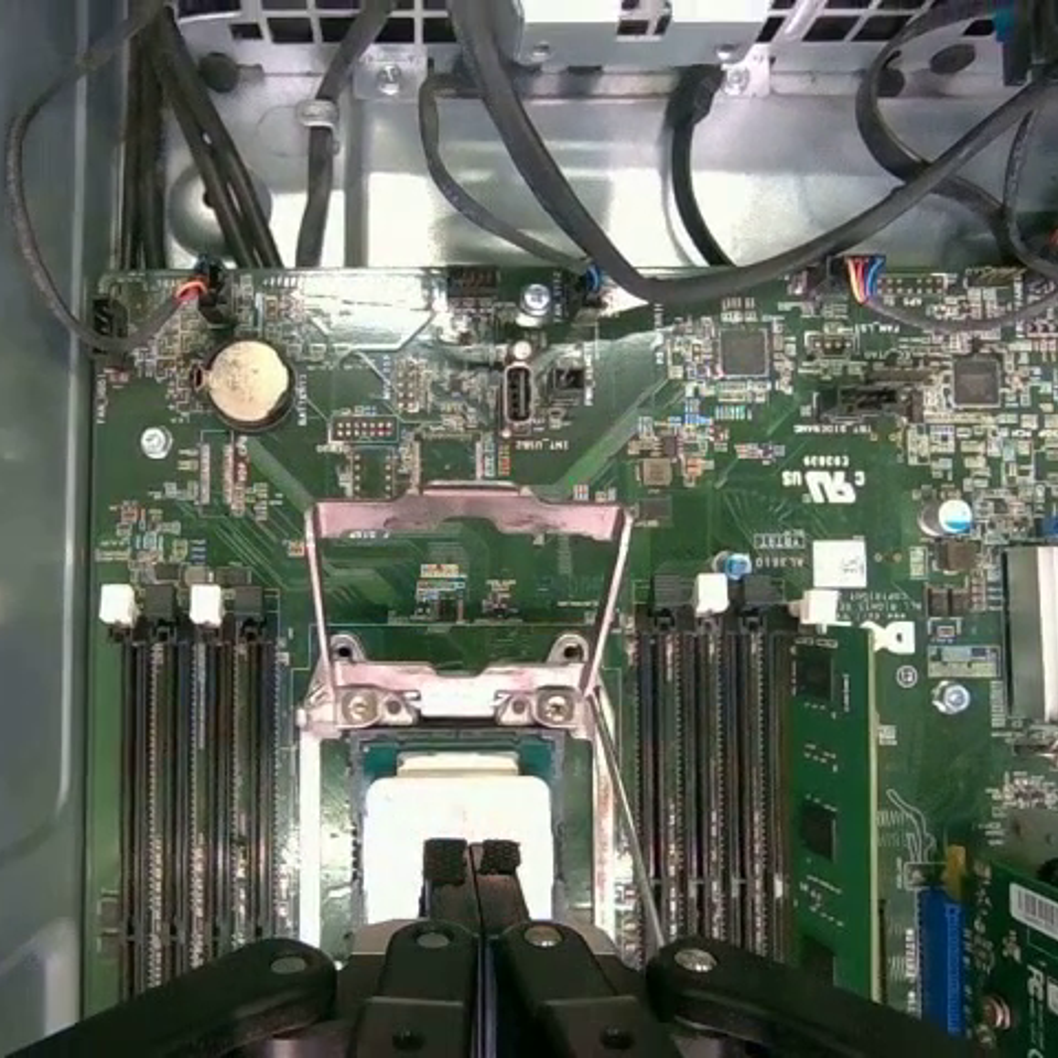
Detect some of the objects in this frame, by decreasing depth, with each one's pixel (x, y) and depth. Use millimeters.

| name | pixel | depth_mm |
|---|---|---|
| black cable | [311, 232] | 233 |
| black cable | [128, 254] | 231 |
| black cable | [430, 87] | 228 |
| black cable | [190, 84] | 228 |
| black cable | [691, 102] | 227 |
| black cable | [170, 67] | 227 |
| black RAM slot | [254, 649] | 211 |
| black RAM slot | [221, 728] | 210 |
| black RAM slot | [135, 900] | 209 |
| black RAM slot | [181, 812] | 207 |
| black cable | [882, 144] | 207 |
| blue connector | [942, 920] | 201 |

